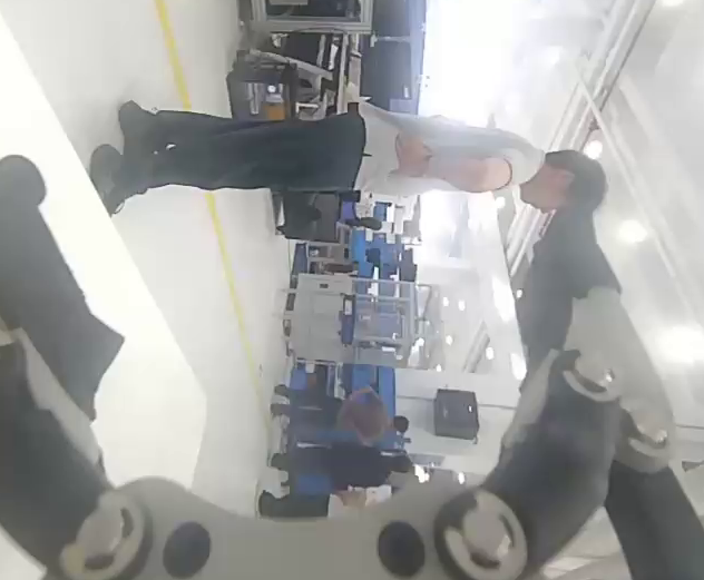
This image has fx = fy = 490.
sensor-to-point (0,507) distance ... 7.0 centimeters
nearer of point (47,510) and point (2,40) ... point (47,510)
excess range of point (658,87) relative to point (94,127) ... 280.7 centimeters
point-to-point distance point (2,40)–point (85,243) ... 19.9 centimeters
